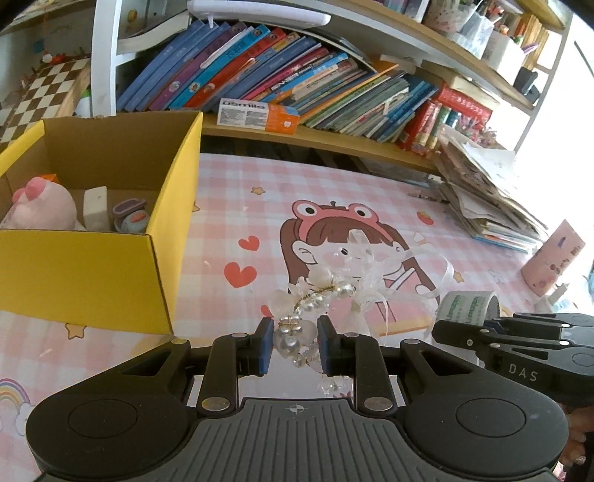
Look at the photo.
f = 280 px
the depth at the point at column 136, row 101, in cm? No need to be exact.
41 cm.
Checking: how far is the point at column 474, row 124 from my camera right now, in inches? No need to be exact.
23 in.
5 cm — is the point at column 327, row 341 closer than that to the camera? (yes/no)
No.
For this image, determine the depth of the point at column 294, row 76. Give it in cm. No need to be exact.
44 cm.
